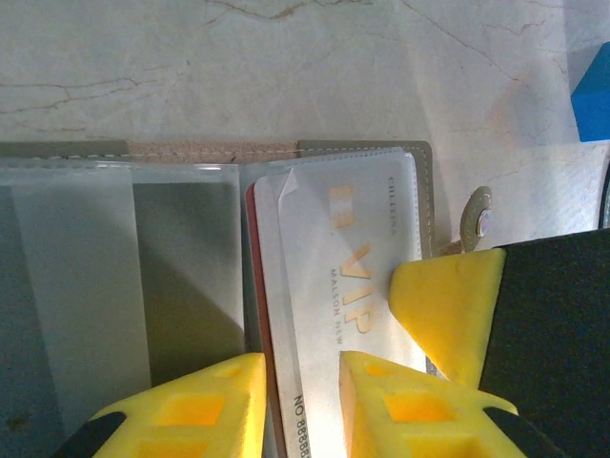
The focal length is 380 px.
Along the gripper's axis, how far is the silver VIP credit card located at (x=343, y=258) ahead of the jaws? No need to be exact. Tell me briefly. Roughly 22 millimeters ahead of the tips.
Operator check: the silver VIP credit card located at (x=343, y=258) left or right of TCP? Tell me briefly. right
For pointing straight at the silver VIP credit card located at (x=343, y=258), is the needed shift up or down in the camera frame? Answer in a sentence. Shift up.
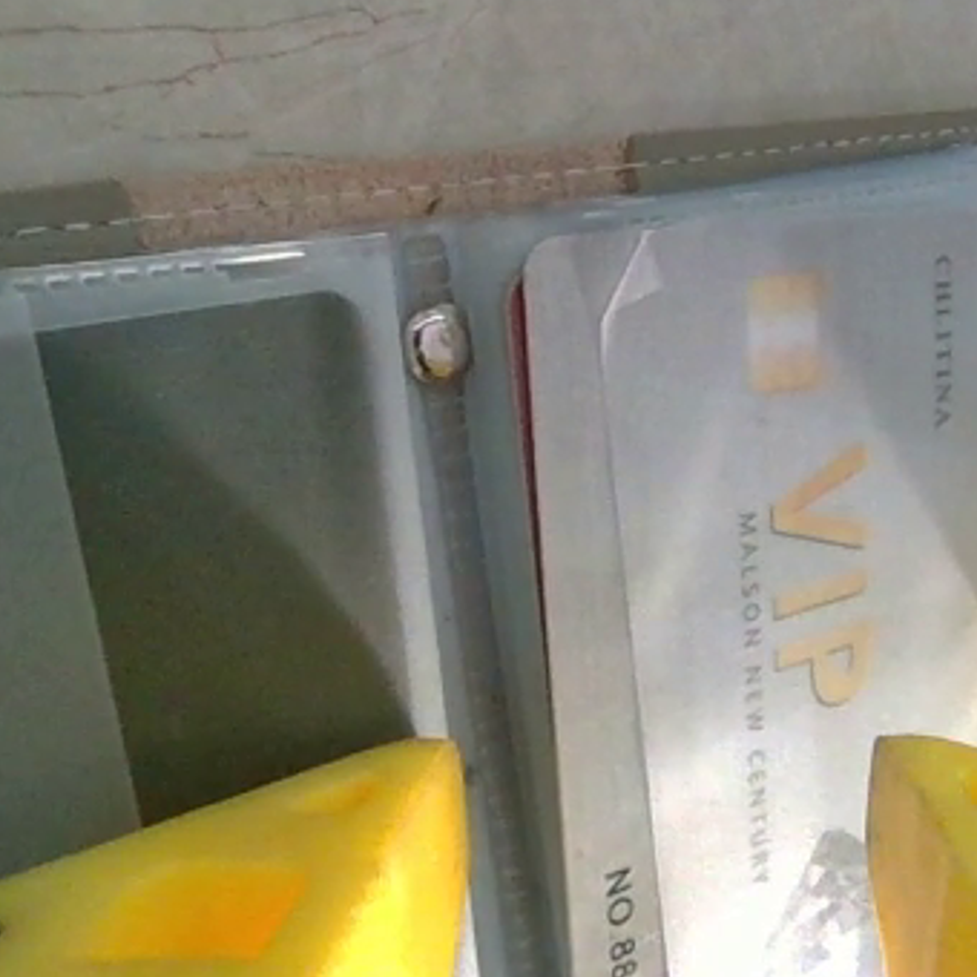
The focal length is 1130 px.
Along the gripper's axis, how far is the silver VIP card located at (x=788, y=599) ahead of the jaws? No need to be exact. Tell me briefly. Roughly 23 millimeters ahead of the tips.
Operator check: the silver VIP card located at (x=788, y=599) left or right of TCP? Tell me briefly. right
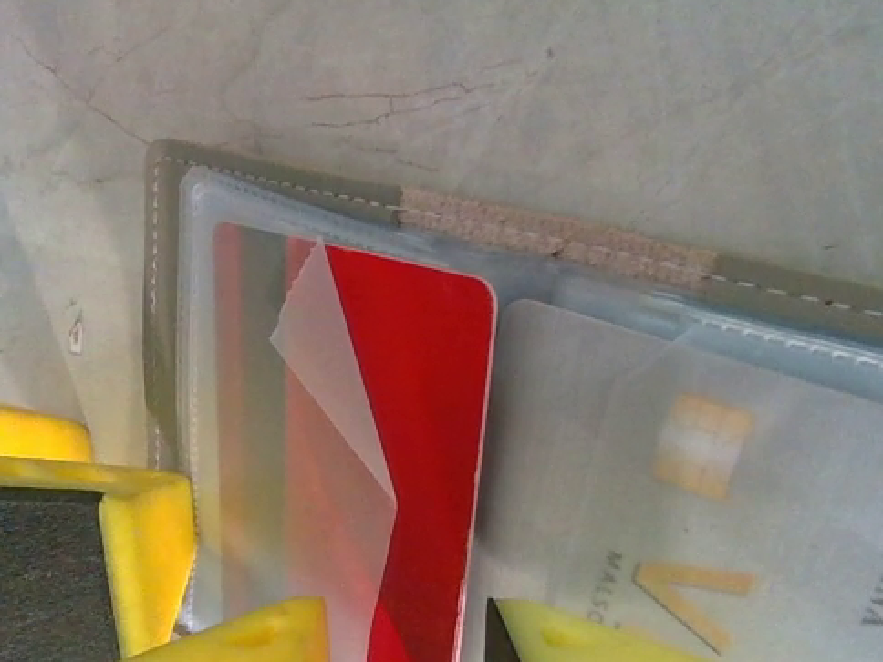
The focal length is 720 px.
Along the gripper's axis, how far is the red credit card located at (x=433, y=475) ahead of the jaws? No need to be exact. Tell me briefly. Roughly 13 millimeters ahead of the tips.
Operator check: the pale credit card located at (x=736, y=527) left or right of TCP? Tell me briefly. right
